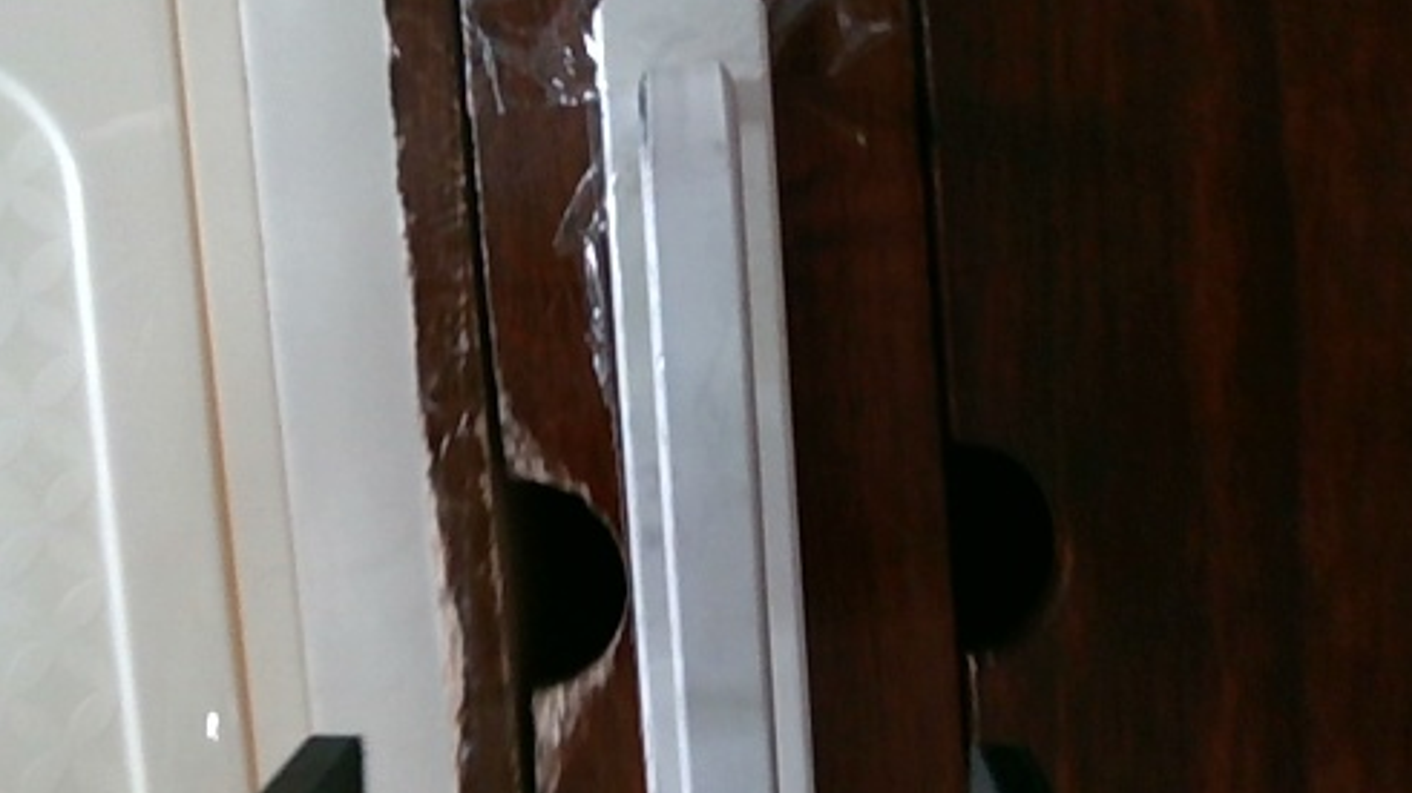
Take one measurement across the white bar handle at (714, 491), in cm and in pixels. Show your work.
Physical size ~ 2.9 cm
Edges: (626, 497), (795, 486)
Size in the image = sqrt((795 - 626)**2 + (497 - 486)**2) = 169 px
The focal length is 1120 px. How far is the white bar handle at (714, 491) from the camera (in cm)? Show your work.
Depth = focal length * physical size / size in the image = 1120 * 2.9 / 169 = 19.2 cm
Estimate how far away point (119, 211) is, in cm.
20.6
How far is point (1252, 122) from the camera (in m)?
0.201
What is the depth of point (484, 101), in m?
0.193
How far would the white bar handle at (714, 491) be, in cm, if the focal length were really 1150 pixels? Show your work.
Depth = focal length * physical size / size in the image = 1150 * 2.9 / 169 = 19.7 cm
